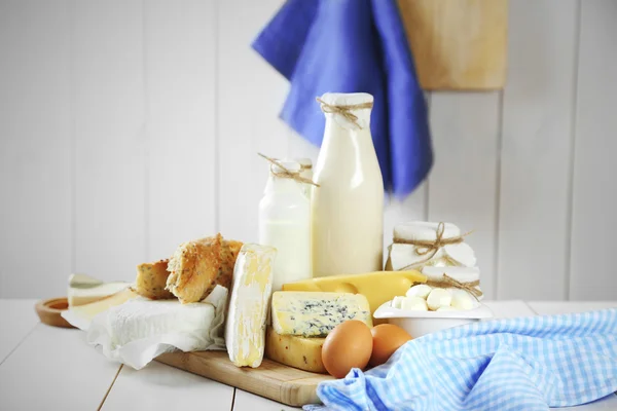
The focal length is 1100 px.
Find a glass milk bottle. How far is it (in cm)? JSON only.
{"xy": [347, 191], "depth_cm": 128.5}
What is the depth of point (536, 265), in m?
1.669
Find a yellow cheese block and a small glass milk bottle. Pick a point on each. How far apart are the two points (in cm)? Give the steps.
Yellow cheese block: pixel (363, 285), depth ≈ 124.6 cm
Small glass milk bottle: pixel (286, 223), depth ≈ 126.1 cm
Gap across the image ≈ 11.2 cm
Depth gap = 126.1 − 124.6 = 1.5 cm
Total distance = √(gap across the image² + depth gap²) = √(11.2² + 1.5²) = 11.3 cm
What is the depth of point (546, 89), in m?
1.638
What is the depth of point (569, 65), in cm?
163.4
